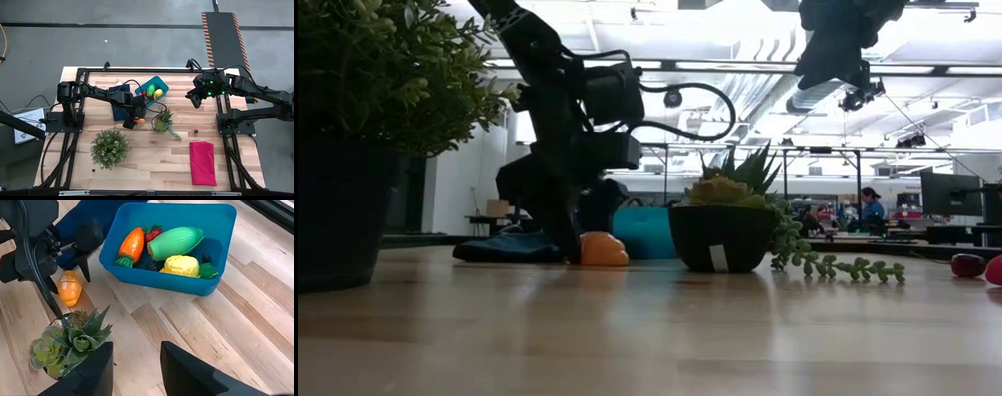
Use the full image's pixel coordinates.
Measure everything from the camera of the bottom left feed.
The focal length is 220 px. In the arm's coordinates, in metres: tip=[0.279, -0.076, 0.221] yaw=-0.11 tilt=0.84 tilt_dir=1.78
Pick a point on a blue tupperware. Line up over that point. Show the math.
Blue tupperware: at (169, 278)
Spot straight below the gripper: (181, 391)
Gap right in the image ≈ 0.005 m, after correcting for the viewing angle (in raw pixels, the point is left of the landing spot)
Gap up in the image ≈ 0.148 m
Image right, in the arm's axes = (cos(yaw), sin(yaw)) = (cos(-0.11), sin(-0.11)) = (0.994, -0.110)
Image up, in the arm's axes = (-sin(yaw), cos(yaw)) = (0.110, 0.994)
Move = gap right × image right + gap up × image up = 0.005 × (0.994, -0.110) + 0.148 × (0.110, 0.994) = (0.021, 0.147) m
New position = tip + move = (0.279, -0.076) + (0.021, 0.147) = (0.300, 0.071) m
Length of the move = √(0.021² + 0.147²) = 0.148 m
Lined up before moving (within 0.02 m)? 0.148 ≥ 0.02, so no
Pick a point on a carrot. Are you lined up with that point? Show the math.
Carrot: at (130, 246)
Spot straight below the gripper: (181, 391)
Gap right in the image ≈ -0.056 m
Gap up in the image ≈ 0.235 m
Image right, in the arm's axes = (cos(yaw), sin(yaw)) = (cos(-0.11), sin(-0.11)) = (0.994, -0.110)
Image up, in the arm's axes = (-sin(yaw), cos(yaw)) = (0.110, 0.994)
Move = gap right × image right + gap up × image up = -0.056 × (0.994, -0.110) + 0.235 × (0.110, 0.994) = (-0.030, 0.240) m
New position = tip + move = (0.279, -0.076) + (-0.030, 0.240) = (0.249, 0.164) m
Length of the move = √((-0.030)² + 0.240²) = 0.242 m
Lined up (within 0.02 m)? 0.242 ≥ 0.02, so no
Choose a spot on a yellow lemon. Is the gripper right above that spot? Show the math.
Yellow lemon: at (182, 267)
Spot straight below the gripper: (181, 391)
Gap right in the image ≈ 0.025 m
Gap up in the image ≈ 0.167 m
Image right, in the arm's axes = (cos(yaw), sin(yaw)) = (cos(-0.11), sin(-0.11)) = (0.994, -0.110)
Image up, in the arm's axes = (-sin(yaw), cos(yaw)) = (0.110, 0.994)
Move = gap right × image right + gap up × image up = 0.025 × (0.994, -0.110) + 0.167 × (0.110, 0.994) = (0.043, 0.163) m
New position = tip + move = (0.279, -0.076) + (0.043, 0.163) = (0.322, 0.087) m
Length of the move = √(0.043² + 0.163²) = 0.169 m
Lined up (within 0.02 m)? 0.169 ≥ 0.02, so no
